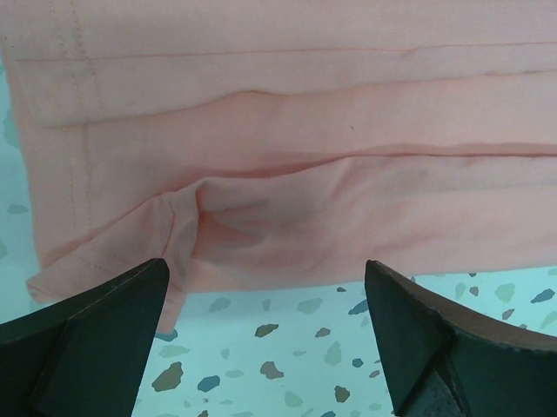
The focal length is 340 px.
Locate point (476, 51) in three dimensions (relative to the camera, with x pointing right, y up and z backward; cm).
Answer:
(9.5, 7.9, -16.5)

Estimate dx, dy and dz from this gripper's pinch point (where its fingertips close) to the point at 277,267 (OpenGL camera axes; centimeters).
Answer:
(0.4, -0.6, -3.9)

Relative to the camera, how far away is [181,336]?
19.8 centimetres

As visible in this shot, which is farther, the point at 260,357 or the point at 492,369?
the point at 260,357

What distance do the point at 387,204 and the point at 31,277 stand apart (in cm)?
17.9

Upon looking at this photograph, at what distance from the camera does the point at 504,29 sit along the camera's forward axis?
0.537 ft

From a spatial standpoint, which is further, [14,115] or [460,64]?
[460,64]

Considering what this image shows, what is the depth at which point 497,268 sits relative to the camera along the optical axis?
224mm

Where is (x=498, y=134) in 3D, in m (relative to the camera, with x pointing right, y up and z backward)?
(0.118, 0.043, -0.185)

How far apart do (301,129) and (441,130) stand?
0.08m

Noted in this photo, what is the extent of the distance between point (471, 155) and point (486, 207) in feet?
0.12

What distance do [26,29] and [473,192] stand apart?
225 mm

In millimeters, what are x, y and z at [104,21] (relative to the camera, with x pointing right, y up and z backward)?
(-70, 74, -130)

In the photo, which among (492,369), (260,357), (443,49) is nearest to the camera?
(492,369)

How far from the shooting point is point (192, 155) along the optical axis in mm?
156

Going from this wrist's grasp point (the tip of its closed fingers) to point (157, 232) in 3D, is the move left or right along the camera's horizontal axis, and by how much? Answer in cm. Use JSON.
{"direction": "left", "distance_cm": 5.2}

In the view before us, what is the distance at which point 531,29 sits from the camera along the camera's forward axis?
16.6 cm

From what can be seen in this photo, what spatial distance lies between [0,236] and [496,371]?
0.634ft

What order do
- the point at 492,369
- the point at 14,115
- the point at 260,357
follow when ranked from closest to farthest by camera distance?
the point at 492,369 → the point at 14,115 → the point at 260,357

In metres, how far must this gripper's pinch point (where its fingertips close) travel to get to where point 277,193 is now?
0.04

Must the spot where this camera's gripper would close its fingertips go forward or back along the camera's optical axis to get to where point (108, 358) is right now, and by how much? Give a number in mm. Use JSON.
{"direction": "back", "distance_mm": 51}

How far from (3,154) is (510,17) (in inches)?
9.40

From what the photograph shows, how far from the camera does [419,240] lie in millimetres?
201

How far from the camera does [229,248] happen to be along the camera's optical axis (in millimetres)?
176

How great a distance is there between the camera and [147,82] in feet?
0.46

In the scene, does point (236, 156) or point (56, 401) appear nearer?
point (56, 401)

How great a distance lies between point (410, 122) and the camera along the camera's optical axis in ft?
0.57
